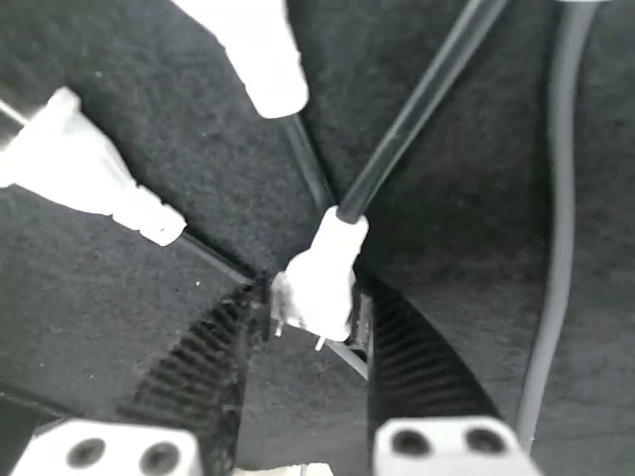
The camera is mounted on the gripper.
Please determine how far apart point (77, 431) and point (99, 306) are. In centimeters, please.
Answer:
Estimated: 8 cm.
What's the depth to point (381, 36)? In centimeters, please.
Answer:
The camera is 7 cm from point (381, 36).
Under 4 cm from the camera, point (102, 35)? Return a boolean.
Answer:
False
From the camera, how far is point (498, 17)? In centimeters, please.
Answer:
About 7 cm from the camera.
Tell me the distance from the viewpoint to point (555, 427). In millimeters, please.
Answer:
164 mm, roughly.
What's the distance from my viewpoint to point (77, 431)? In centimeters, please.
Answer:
8 cm from the camera.
